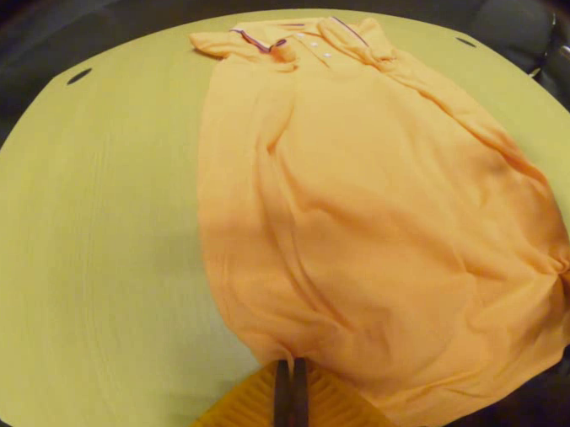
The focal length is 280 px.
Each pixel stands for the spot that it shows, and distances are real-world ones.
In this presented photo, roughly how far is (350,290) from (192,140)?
0.599ft

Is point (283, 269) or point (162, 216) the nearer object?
point (283, 269)

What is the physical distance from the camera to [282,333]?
133 mm

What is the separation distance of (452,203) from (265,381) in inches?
7.00

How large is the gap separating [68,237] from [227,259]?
150 mm

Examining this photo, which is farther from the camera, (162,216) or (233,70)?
(233,70)

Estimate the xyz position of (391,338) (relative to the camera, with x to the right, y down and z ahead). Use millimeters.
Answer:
(60, 76, 125)

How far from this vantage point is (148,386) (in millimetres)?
118

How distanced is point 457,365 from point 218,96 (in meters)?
0.313

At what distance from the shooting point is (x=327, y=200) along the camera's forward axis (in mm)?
164

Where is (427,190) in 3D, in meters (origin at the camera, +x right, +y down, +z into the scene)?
(0.100, -0.022, 0.173)

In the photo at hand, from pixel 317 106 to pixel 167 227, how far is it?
6.57 inches

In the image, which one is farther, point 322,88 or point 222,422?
point 322,88

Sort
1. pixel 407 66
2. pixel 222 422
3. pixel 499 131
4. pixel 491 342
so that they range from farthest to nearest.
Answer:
pixel 407 66 > pixel 499 131 > pixel 491 342 > pixel 222 422

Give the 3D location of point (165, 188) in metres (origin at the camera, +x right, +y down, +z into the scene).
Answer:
(-0.089, -0.024, 0.189)

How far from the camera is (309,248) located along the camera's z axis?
5.95 inches

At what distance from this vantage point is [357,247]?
151 millimetres

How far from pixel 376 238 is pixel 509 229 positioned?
0.124 m

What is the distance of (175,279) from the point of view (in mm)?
154

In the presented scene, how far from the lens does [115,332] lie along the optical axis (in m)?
0.136

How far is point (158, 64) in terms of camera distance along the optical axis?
0.326 metres

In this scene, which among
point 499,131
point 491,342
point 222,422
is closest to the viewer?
point 222,422

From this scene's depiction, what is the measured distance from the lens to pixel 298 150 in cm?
19.0
